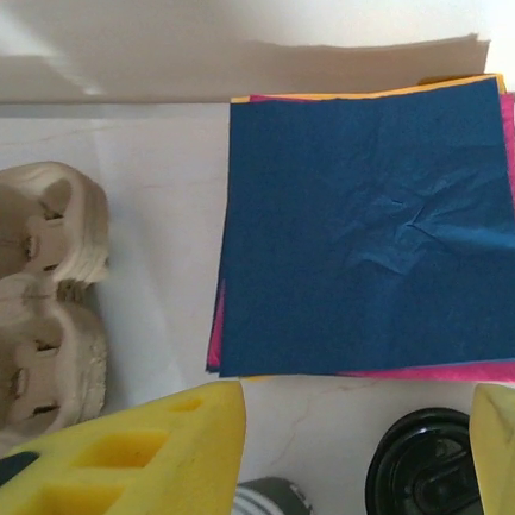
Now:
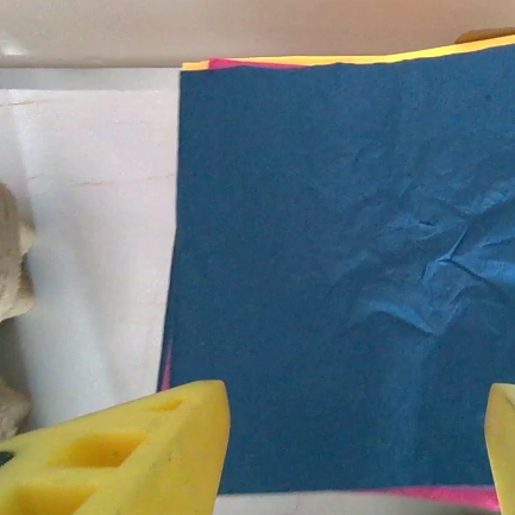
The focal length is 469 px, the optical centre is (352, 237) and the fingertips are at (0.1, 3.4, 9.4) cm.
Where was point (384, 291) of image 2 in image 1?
[369, 246]
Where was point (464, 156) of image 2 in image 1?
[422, 158]
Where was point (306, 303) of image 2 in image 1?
[316, 256]
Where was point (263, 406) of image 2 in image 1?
[286, 321]
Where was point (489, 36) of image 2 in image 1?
[439, 80]
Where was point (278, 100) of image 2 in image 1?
[297, 123]
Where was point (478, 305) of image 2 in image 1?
[431, 254]
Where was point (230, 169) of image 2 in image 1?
[264, 169]
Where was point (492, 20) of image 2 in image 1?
[442, 69]
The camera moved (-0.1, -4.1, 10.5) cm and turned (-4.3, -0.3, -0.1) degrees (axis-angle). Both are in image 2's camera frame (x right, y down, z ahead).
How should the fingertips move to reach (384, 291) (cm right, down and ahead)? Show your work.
Same point in image 1: (369, 246)
Lens distortion: small
Without the rotation = (369, 246) rotated by (4.3, 0.3, 0.1) degrees = (372, 211)
Shift in y = 211 - 291 = -80 px
Pixels from centre = 211 - 237 = -26 px
Depth = (focal length · move down - pixels from centre · move ahead) / shift = (469 · (-4.1) - (-26) · 10.5) / (-80) = (-1922.9 - (-273)) / (-80) = -1649.9 / (-80) = 20.6 cm
Right of the camera = (x - centre x) · depth / focal length = (384 - 352) · 20.6 / 469 = 1.4 cm
Down from the camera = (y - centre y) · depth / focal length = (291 - 237) · 20.6 / 469 = 2.4 cm
From the fingertips = (right, down, depth) - fingertips = (1.4, 2.4, 20.6) - (0.1, 3.4, 9.4) = (1.3, -1.0, 11.2) cm
If I closed now, would that point be between the fingertips? no
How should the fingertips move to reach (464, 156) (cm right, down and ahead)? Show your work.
Same point in image 1: (422, 158)
Lens distortion: small
Without the rotation = (422, 158) rotated by (4.3, 0.3, 0.1) degrees = (426, 121)
Shift in x = 426 - 464 = -38 px
Pixels from centre = 426 - 352 = 74 px
Depth = (focal length · move right - pixels from centre · move ahead) / shift = (469 · (-0.1) - 74 · 10.5) / (-38) = (-46.9 - 777) / (-38) = -823.9 / (-38) = 21.7 cm
Right of the camera = (x - centre x) · depth / focal length = (464 - 352) · 21.7 / 469 = 5.2 cm
Down from the camera = (y - centre y) · depth / focal length = (156 - 237) · 21.7 / 469 = -3.7 cm
From the fingertips = (right, down, depth) - fingertips = (5.2, -3.7, 21.7) - (0.1, 3.4, 9.4) = (5.1, -7.1, 12.3) cm
If I closed now, would that point be between the fingertips? no
